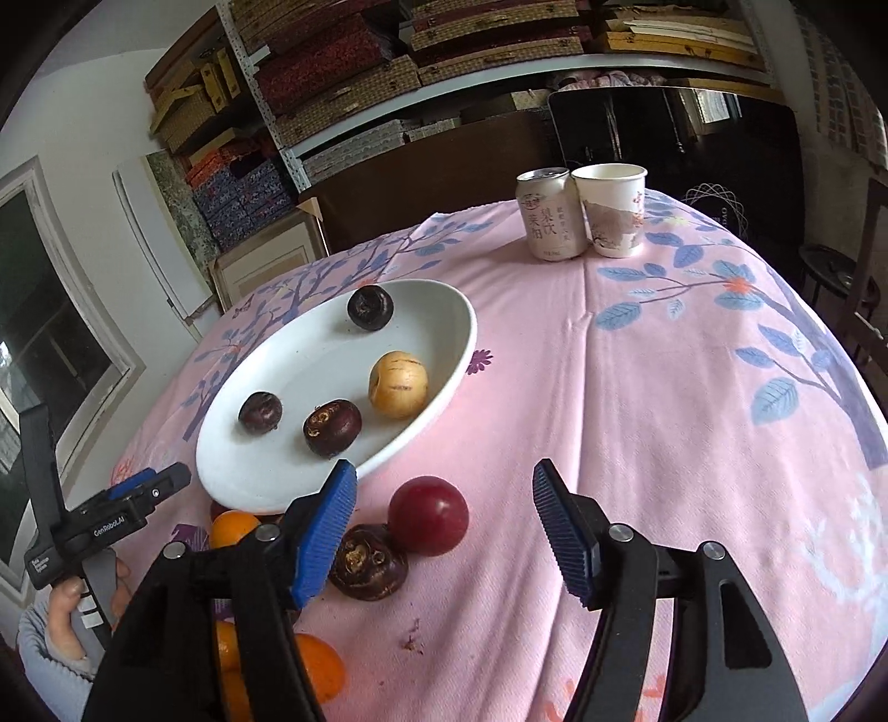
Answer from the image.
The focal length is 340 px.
> In an upside-down mirrored copy of this picture, flipped only top to bottom, which half holds the paper cup at (611, 189): right or left?
[a] right
[b] left
[a] right
> Using column numbers that increase to the right, is the column of the can at (547, 194) the smaller number compared with the yellow round fruit at (399, 379)?
[a] no
[b] yes
[a] no
> Suppose I flip the picture like a mirror. Where does the paper cup at (611, 189) land relative to the yellow round fruit at (399, 379): left or right?
[a] right
[b] left
[b] left
